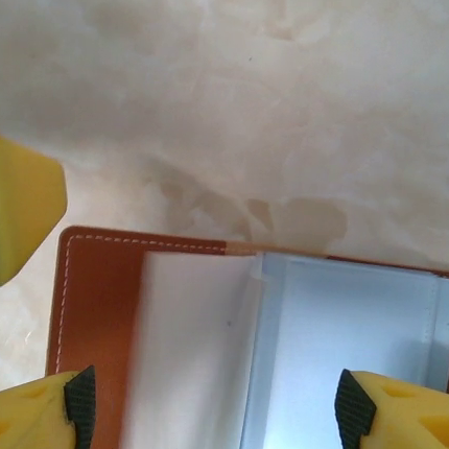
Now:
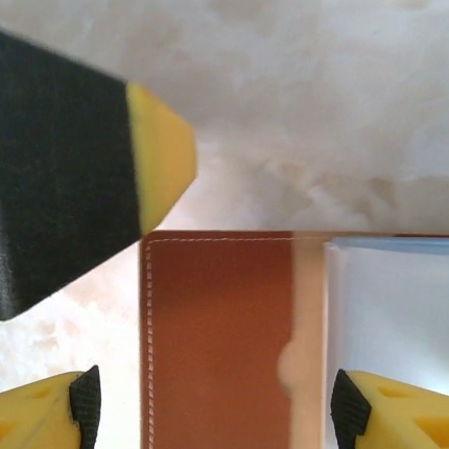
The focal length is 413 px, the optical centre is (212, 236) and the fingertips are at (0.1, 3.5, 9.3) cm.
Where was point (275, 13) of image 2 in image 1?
[155, 32]
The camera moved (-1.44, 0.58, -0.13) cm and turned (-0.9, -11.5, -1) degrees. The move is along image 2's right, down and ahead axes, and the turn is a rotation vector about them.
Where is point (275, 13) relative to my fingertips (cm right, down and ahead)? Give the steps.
Match in image 1: (155, 32)
Lens distortion: small
Without the rotation = (155, 32) rotated by (0.9, 11.5, 1) degrees = (242, 25)
Parallax in x = 242 − 275 = -33 px
Pixels from centre = 242 − 212 = 30 px
Depth = (focal length × move right − pixels from centre × move ahead) ÷ parallax = (413 × (-1.44) − 30 × (-0.13)) ÷ (-33) = (-594.72 − (-3.9)) ÷ (-33) = -590.82 ÷ (-33) = 17.9 cm
Right of the camera ≈ 2.8 cm
Down from the camera ≈ -9.8 cm
From the fingertips = (right, down, depth) − fingertips = (2.8, -9.8, 17.9) − (0.1, 3.5, 9.3) = (2.7, -13.3, 8.6) cm
Is that point where the fingertips would close? no
